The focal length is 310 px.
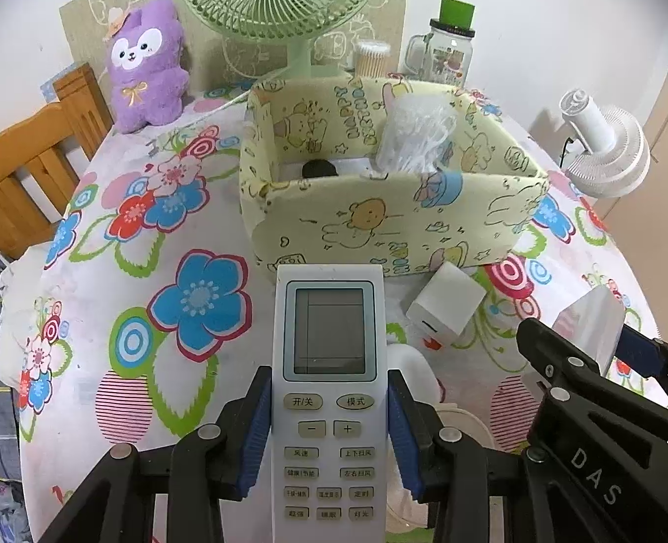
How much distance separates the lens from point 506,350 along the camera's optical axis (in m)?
0.200

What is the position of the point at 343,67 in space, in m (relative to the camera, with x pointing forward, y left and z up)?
(0.482, -0.020, 0.389)

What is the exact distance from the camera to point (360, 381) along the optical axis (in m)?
0.106

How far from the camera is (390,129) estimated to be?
0.801ft

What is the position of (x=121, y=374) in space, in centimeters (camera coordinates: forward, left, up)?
(17.9, 16.1, -7.4)

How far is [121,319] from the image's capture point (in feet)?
0.665

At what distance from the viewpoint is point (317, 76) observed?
405mm

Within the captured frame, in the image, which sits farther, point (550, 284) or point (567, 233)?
point (567, 233)

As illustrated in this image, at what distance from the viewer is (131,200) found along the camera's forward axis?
282 millimetres

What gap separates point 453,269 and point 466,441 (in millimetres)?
156

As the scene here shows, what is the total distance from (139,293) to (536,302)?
342 mm

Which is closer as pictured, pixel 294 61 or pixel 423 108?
pixel 423 108

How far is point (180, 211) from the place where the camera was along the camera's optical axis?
0.269 m

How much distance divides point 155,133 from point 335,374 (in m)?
0.452

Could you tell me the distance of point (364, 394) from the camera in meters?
0.103

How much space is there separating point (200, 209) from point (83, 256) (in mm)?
143

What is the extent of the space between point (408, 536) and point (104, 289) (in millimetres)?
305

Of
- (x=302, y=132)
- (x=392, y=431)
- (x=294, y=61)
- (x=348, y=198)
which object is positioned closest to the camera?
(x=392, y=431)

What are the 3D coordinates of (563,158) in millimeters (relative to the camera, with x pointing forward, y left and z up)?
(566, -576, 297)

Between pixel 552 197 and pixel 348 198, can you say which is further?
pixel 552 197

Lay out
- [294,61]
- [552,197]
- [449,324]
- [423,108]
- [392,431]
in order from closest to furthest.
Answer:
[392,431], [449,324], [423,108], [552,197], [294,61]

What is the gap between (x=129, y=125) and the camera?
35.9cm

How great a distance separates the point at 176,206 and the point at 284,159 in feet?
0.389
